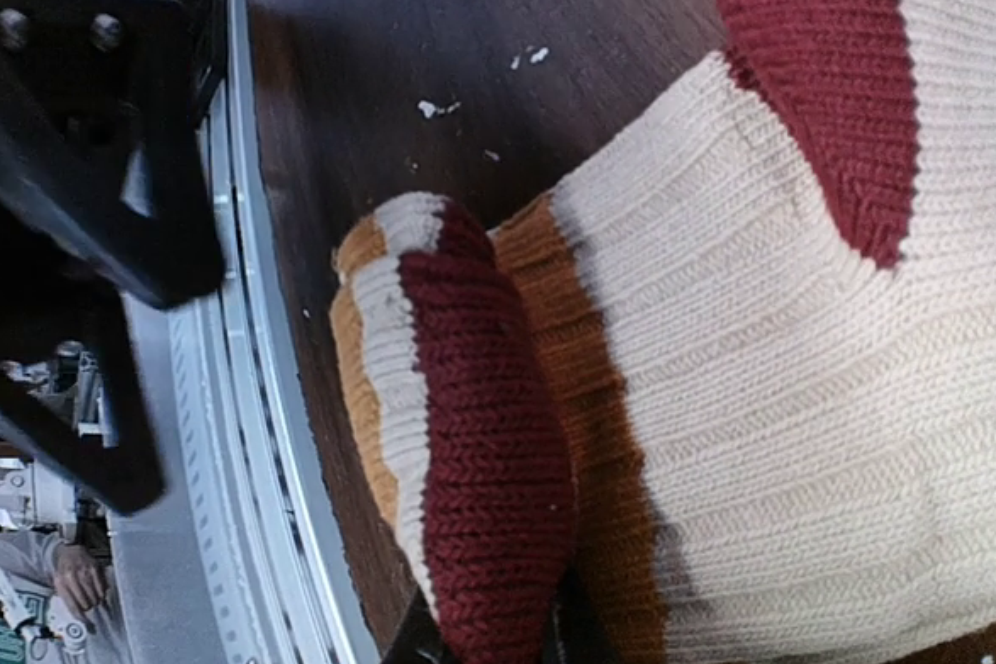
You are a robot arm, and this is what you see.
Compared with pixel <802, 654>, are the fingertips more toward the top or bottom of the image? The fingertips are nearer the top of the image than pixel <802, 654>.
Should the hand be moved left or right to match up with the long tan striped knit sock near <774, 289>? My answer: right.
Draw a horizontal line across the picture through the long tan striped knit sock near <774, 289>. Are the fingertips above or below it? The fingertips appear below the long tan striped knit sock near <774, 289> in the picture.
